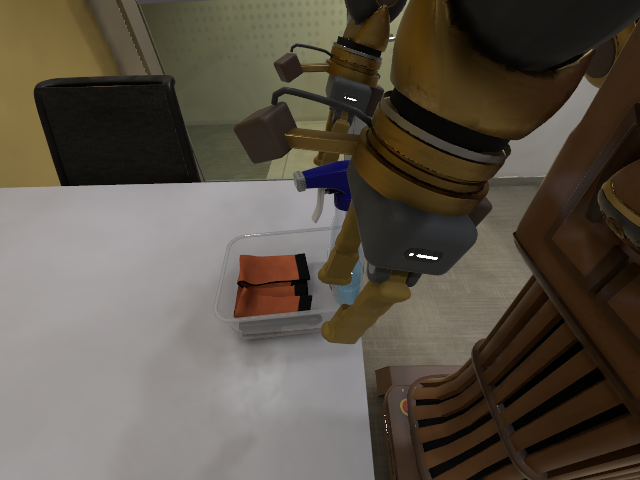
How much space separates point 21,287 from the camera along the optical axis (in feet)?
1.766

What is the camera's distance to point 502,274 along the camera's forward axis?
1.443 metres

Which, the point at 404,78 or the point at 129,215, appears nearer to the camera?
the point at 404,78

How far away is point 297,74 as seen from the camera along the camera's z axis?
0.323 metres

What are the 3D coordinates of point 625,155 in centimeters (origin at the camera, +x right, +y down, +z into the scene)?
(30.2, -8.3, 27.1)

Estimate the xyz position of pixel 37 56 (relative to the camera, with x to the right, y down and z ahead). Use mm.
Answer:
(-1131, -735, 1099)

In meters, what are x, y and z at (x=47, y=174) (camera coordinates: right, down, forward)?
(-1.122, -0.270, 1.130)

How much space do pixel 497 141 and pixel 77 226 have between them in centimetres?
87.3

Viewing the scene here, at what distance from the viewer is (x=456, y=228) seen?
0.121m

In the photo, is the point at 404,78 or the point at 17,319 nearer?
the point at 404,78

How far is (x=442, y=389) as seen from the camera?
0.764m

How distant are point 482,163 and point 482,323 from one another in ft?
4.538

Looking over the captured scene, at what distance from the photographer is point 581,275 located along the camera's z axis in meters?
0.322

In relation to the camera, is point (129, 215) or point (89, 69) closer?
point (129, 215)

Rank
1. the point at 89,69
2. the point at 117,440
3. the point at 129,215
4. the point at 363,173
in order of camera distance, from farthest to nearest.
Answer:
the point at 89,69 → the point at 129,215 → the point at 117,440 → the point at 363,173

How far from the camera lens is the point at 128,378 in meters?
0.402

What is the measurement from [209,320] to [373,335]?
0.919 m

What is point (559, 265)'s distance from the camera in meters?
0.360

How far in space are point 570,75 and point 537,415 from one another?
0.577m

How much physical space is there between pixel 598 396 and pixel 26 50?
6.166 feet

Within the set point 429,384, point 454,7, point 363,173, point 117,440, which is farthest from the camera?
point 429,384

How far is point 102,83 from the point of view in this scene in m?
0.779

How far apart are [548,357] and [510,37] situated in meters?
0.483
